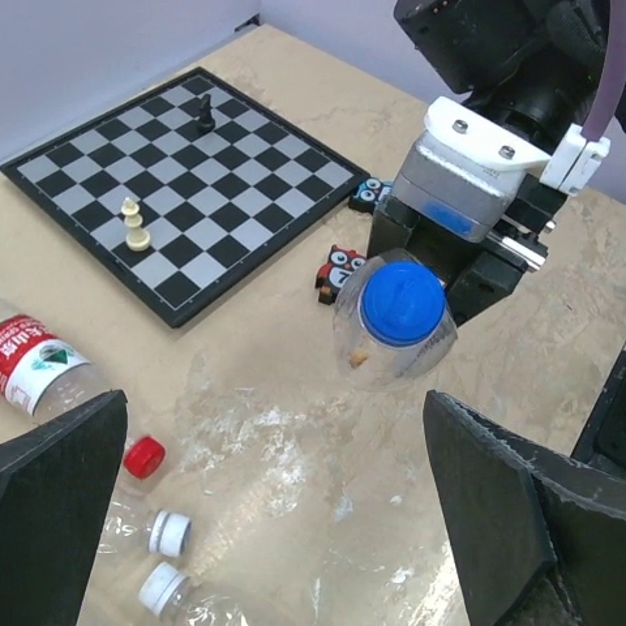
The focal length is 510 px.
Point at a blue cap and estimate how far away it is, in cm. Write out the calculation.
Location: (402, 303)
Edge pixels: (372, 334), (432, 273)
Span in the image = sqrt((432 - 372)^2 + (334 - 273)^2) = 86 px
Physical span: about 3.1 cm
Distance = focal length * physical span / span in the image = 510 * 3.1 / 86 = 18.4 cm
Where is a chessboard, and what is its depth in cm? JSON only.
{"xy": [224, 196], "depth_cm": 59.3}
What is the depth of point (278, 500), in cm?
43.1
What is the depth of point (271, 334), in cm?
52.0
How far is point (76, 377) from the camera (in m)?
0.42
